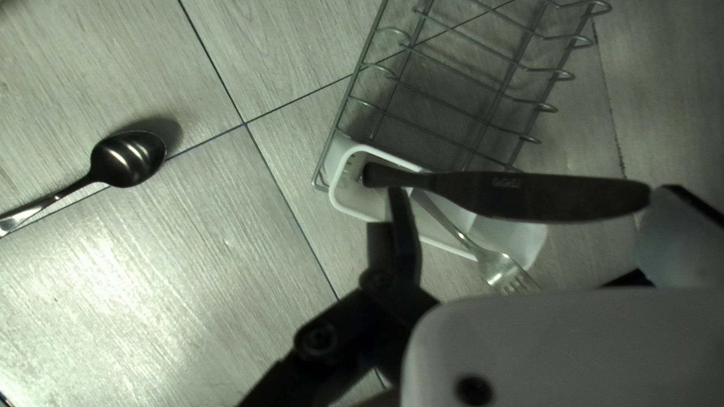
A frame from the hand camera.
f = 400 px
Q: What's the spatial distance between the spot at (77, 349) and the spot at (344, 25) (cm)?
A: Roughly 36.2cm.
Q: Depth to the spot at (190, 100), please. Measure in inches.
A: Roughly 12.5in.
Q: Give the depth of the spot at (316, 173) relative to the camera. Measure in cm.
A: Roughly 34.9cm.
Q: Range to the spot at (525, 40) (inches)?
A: Roughly 13.5in.
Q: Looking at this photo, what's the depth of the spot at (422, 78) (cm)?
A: Roughly 33.9cm.
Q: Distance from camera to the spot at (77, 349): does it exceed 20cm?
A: Yes.
